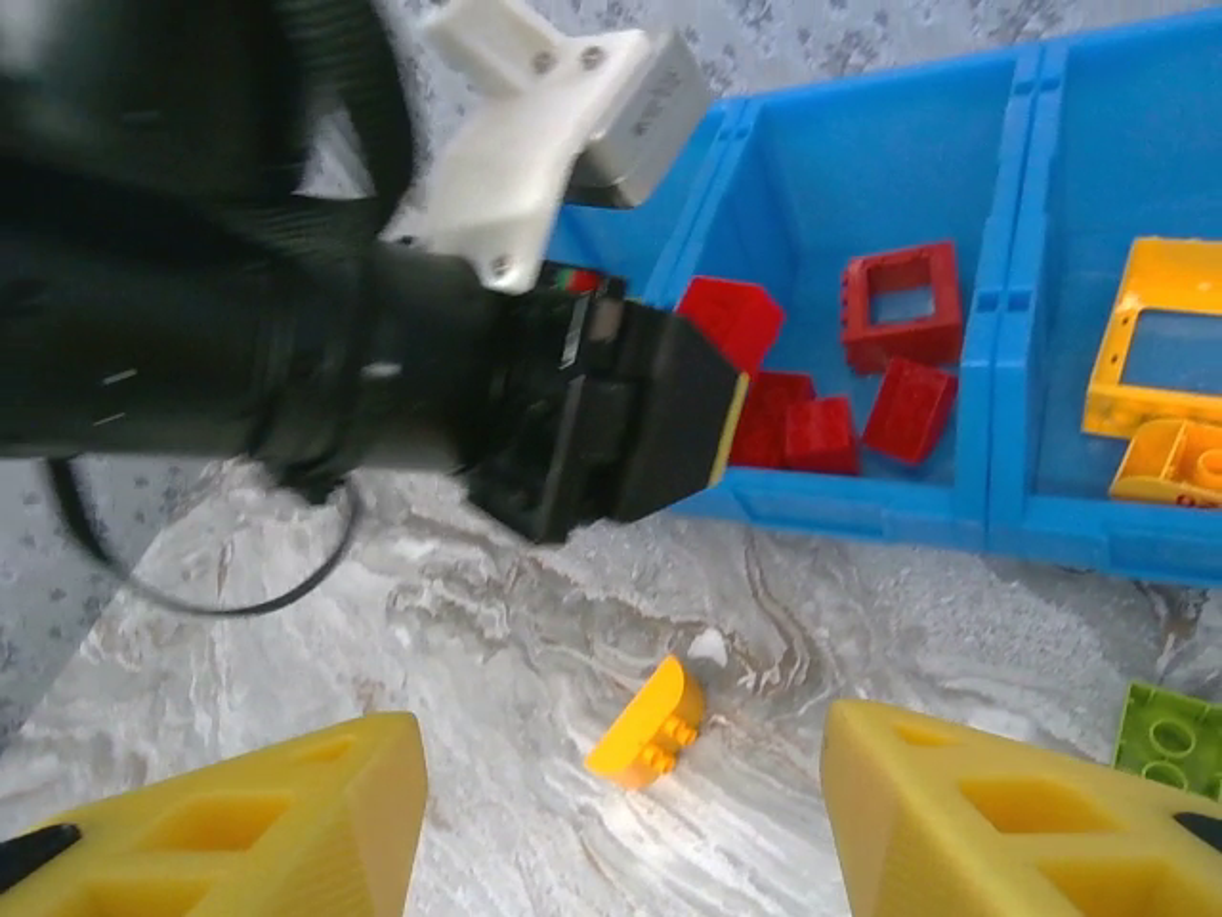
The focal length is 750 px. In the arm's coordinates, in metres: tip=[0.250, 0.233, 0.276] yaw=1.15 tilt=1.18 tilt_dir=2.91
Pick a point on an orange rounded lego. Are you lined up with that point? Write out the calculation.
Orange rounded lego: at (650, 723)
Spot straight below the gripper: below the picture
Offset right in the picture ~ -0.088 m
Offset up in the picture ~ 0.091 m
Picture right, in the arm's axes = (cos(yaw), sin(yaw)) = (cos(1.15), sin(1.15)) = (0.408, 0.913)
Picture up, in the arm's axes = (-sin(yaw), cos(yaw)) = (-0.913, 0.408)
Move = offset right * picture right + offset up * picture up = -0.088 * (0.408, 0.913) + 0.091 * (-0.913, 0.408) = (-0.119, -0.043) m
New position = tip + move = (0.250, 0.233) + (-0.119, -0.043) = (0.131, 0.190) m
Distance to move = sqrt((-0.119)**2 + (-0.043)**2) = 0.127 m
Lined up (within 0.02 m)? 0.127 >= 0.02, so no
